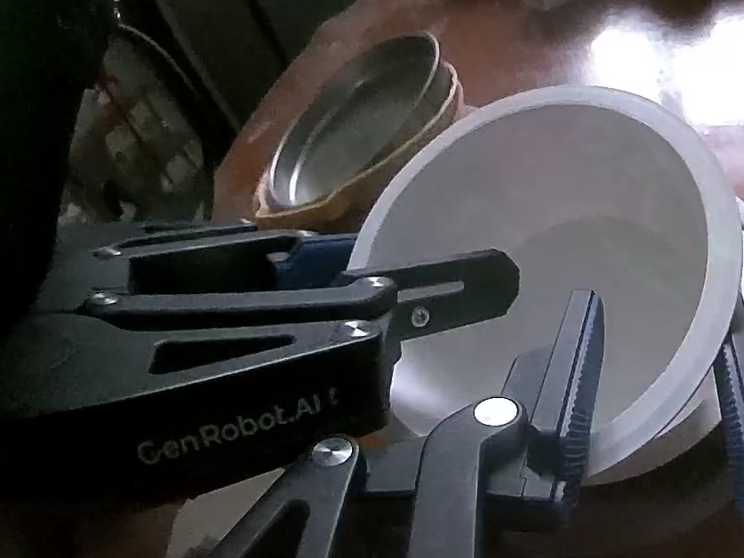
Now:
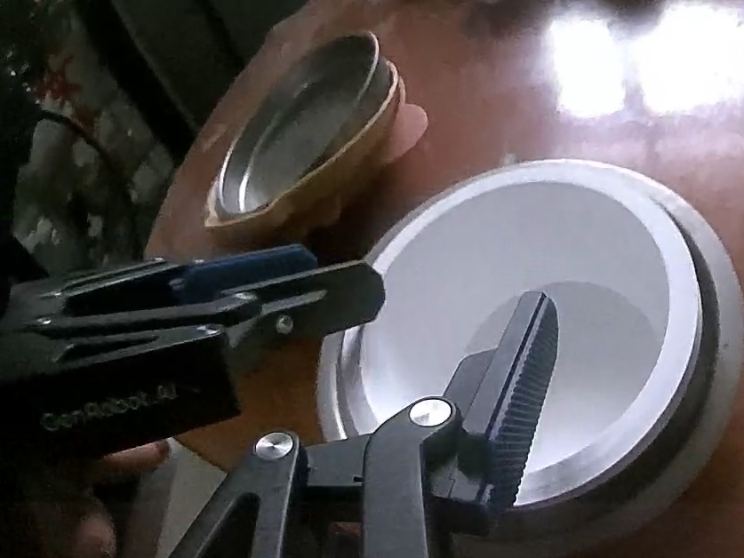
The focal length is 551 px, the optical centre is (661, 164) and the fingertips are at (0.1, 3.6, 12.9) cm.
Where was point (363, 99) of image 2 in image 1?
[423, 99]
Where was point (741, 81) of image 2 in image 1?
out of view
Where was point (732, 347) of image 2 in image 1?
out of view
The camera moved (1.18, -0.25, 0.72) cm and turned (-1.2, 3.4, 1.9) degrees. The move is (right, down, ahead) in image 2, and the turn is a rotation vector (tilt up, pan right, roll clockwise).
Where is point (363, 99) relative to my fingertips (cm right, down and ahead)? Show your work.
In image 1: (423, 99)
Lens distortion: too large to triangulate
Estimated depth ≈ 24.3 cm
Right of the camera ≈ -14.8 cm
Down from the camera ≈ -3.2 cm
From the fingertips = (right, down, depth) - fingertips = (-14.8, -3.2, 24.3) - (0.1, 3.6, 12.9) = (-14.9, -6.8, 11.4) cm
Is that point where the fingertips would close? no
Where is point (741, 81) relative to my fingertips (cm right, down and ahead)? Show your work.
In image 1: out of view, so can't triangulate
Estimated depth ≈ 29.8 cm
Right of the camera = (x - centre x) × depth / focal length = (741 - 661) × 29.8 / 551 = 4.3 cm
Down from the camera = (y - centre y) × depth / focal length = (81 - 164) × 29.8 / 551 = -4.5 cm
From the fingertips = (right, down, depth) - fingertips = (4.3, -4.5, 29.8) - (0.1, 3.6, 12.9) = (4.2, -8.1, 16.9) cm
Is that point where the fingertips would close? no
